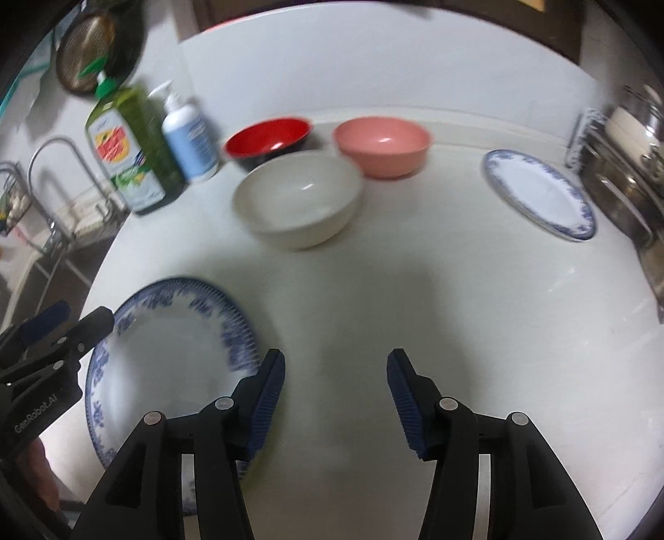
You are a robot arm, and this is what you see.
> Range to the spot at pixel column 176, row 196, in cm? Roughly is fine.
~32 cm.
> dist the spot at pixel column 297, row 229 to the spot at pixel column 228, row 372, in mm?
~115 mm.
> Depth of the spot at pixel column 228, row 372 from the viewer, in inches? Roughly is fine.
~6 in.
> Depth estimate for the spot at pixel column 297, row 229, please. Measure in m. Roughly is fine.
~0.19 m.
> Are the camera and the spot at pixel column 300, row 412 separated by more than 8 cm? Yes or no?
Yes.
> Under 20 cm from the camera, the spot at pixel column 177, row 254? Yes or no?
No.
